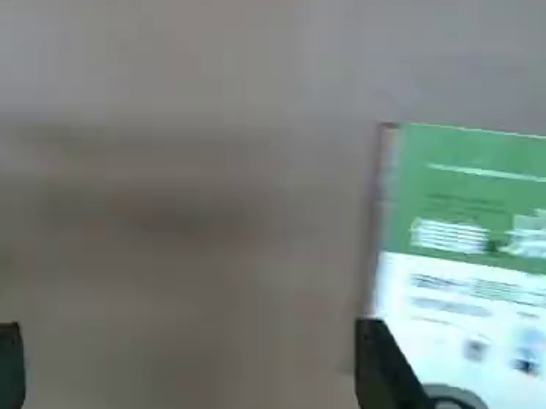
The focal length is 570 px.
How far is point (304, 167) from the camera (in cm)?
53.7
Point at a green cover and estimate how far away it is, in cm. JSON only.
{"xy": [485, 197], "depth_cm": 46.9}
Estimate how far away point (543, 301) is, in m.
0.465
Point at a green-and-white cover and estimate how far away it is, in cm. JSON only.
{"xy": [492, 295], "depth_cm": 47.2}
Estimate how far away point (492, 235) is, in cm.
47.0
